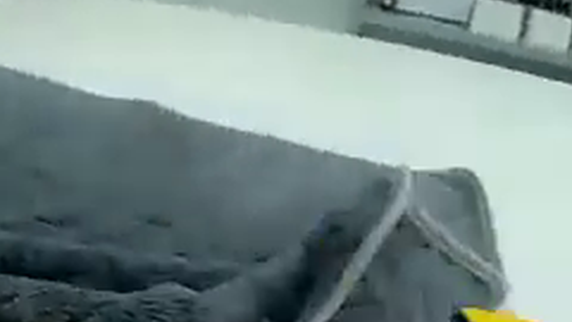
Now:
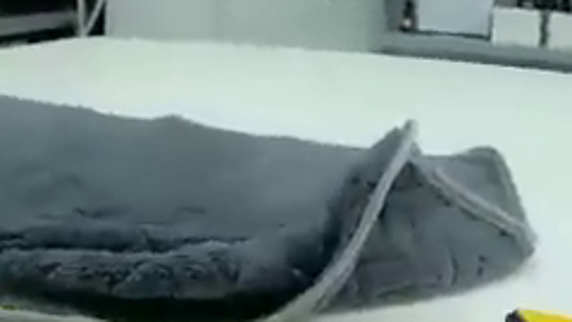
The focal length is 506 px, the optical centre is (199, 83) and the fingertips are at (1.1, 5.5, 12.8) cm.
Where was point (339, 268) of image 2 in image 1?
out of view
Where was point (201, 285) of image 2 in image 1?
out of view
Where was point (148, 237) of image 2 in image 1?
[113, 264]
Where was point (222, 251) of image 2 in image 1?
[190, 300]
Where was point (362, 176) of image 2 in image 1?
[346, 226]
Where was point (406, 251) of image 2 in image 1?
[380, 297]
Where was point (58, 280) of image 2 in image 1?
[15, 311]
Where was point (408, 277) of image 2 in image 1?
out of view
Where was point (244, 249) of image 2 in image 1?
[213, 298]
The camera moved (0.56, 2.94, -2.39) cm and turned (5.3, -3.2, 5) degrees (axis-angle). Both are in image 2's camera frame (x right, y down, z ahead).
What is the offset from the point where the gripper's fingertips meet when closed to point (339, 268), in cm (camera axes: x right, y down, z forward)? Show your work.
Match in image 1: out of view, so can't triangulate
Estimated depth ≈ 18.0 cm
Right of the camera ≈ 5.4 cm
Down from the camera ≈ 7.1 cm
From the fingertips = (right, down, depth) − fingertips = (5.4, 7.1, 18.0) − (1.1, 5.5, 12.8) = (4.3, 1.6, 5.2) cm
Would closing now pinch that exact spot? no
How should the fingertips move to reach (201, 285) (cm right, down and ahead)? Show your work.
Match in image 1: out of view, so can't triangulate
Estimated depth ≈ 18.3 cm
Right of the camera ≈ 0.1 cm
Down from the camera ≈ 7.7 cm
From the fingertips = (right, down, depth) − fingertips = (0.1, 7.7, 18.3) − (1.1, 5.5, 12.8) = (-1.0, 2.2, 5.5) cm
Would closing now pinch that exact spot? no
